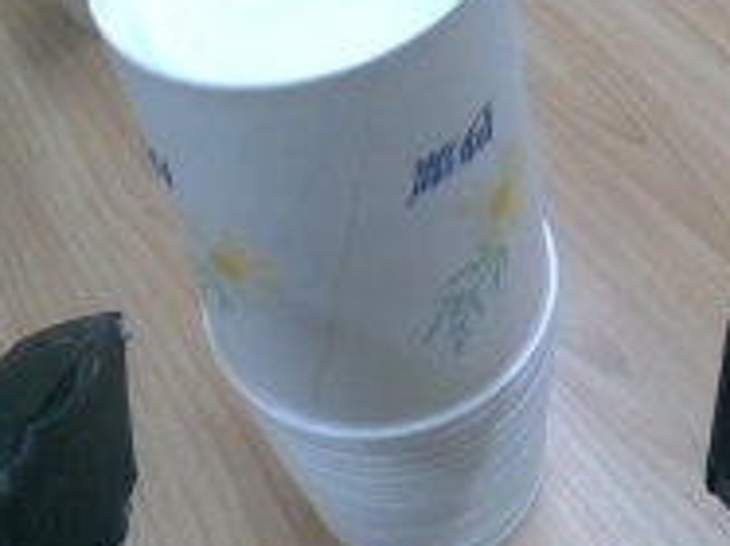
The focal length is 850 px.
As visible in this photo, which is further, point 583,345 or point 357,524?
point 583,345

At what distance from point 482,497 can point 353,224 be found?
107mm

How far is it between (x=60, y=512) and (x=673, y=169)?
0.875ft

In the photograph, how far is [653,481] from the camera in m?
0.240

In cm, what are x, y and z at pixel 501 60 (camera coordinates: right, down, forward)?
(1.8, -2.7, 11.1)

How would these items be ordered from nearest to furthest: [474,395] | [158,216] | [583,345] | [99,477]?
1. [99,477]
2. [474,395]
3. [583,345]
4. [158,216]

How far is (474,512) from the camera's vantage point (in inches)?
7.99

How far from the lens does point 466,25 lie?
0.101 metres

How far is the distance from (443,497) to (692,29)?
23.3cm

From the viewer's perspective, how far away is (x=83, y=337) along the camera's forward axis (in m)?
0.088

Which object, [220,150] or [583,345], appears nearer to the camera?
[220,150]

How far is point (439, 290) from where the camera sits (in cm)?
12.9

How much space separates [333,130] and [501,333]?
0.195 ft

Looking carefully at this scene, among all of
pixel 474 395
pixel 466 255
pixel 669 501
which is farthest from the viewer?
pixel 669 501

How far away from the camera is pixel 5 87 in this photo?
38.0cm

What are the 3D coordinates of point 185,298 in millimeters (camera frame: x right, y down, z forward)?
(-64, 9, 301)

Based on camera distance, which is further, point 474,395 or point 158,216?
point 158,216

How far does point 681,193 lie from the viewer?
11.51 inches

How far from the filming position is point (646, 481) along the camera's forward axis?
0.789 feet

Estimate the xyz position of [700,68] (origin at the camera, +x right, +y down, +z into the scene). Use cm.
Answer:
(12.5, -7.6, 32.1)

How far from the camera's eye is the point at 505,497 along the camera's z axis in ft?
0.687

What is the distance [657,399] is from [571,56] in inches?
5.79

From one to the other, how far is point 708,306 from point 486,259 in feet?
0.538
